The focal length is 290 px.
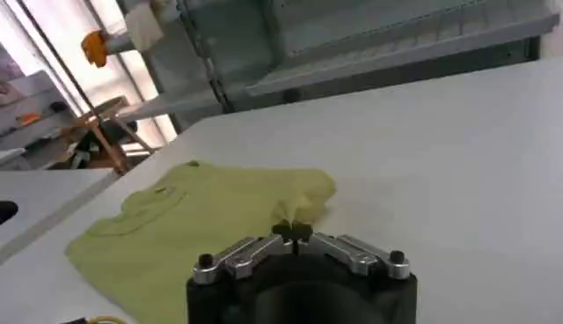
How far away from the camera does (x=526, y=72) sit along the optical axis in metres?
0.34

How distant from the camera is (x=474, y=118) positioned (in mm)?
299

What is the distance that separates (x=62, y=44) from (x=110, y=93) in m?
0.55

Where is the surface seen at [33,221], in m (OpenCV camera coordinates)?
(-0.439, 0.093, 0.504)

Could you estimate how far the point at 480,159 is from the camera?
24.4 cm

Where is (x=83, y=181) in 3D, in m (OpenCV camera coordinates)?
(-0.423, 0.029, 0.605)

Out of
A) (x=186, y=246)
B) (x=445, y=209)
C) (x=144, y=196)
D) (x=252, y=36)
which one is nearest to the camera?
(x=445, y=209)

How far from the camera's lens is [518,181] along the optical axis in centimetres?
21.1

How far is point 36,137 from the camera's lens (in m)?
2.79

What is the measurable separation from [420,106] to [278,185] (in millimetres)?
208

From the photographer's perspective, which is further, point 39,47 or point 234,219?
point 39,47

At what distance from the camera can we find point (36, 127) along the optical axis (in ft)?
9.13

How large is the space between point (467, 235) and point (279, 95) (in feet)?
4.02

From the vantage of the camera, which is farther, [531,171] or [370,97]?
[370,97]

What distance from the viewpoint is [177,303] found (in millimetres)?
225

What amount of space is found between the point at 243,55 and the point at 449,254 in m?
1.11

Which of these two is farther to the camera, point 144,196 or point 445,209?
point 144,196

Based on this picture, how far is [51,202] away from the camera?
55.8cm

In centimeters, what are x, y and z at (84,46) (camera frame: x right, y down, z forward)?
(-100.8, -60.8, 144.6)

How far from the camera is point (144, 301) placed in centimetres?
23.9

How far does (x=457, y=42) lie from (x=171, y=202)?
2.594 ft

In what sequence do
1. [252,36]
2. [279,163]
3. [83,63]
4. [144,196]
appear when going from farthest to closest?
1. [83,63]
2. [252,36]
3. [144,196]
4. [279,163]

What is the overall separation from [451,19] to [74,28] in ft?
8.81
